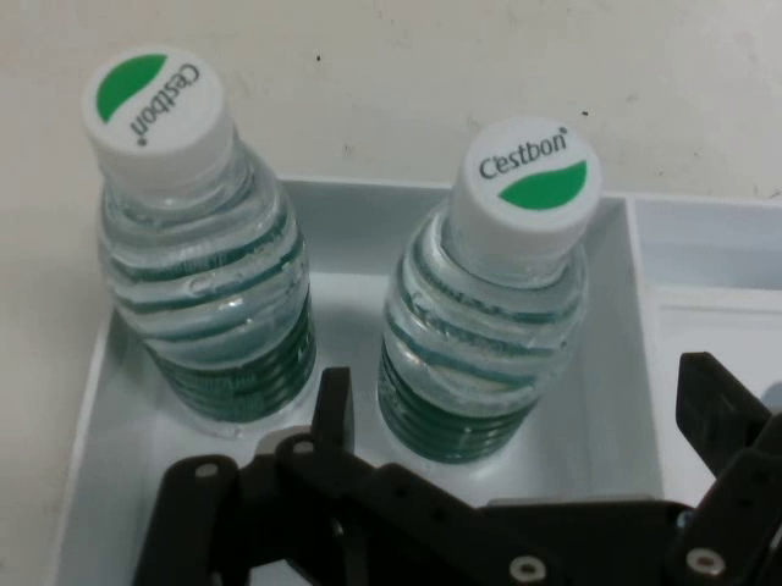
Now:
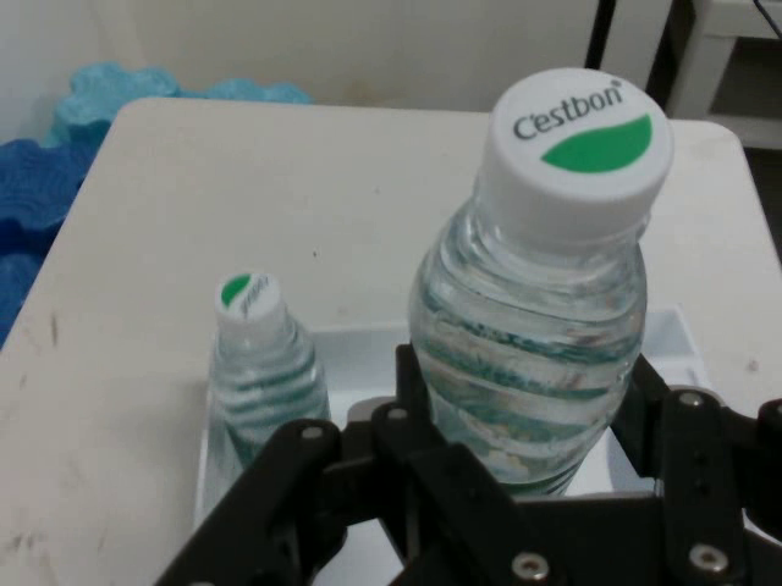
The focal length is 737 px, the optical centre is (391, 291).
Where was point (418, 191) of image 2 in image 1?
out of view
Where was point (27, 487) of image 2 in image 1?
out of view
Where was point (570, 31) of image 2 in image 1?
out of view
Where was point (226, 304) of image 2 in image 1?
[104, 115]
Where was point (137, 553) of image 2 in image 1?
[13, 471]
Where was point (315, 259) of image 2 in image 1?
[320, 66]
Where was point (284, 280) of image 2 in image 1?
[271, 91]
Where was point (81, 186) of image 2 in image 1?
out of view
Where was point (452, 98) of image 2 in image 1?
out of view
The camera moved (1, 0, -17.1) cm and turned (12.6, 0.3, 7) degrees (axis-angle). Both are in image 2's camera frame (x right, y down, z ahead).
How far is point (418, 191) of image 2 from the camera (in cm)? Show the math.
Same point in image 1: out of view, so can't triangulate
Depth by eye ≈ 66.4 cm
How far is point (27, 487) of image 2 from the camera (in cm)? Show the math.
Same point in image 1: out of view, so can't triangulate
Depth by eye ≈ 48.3 cm
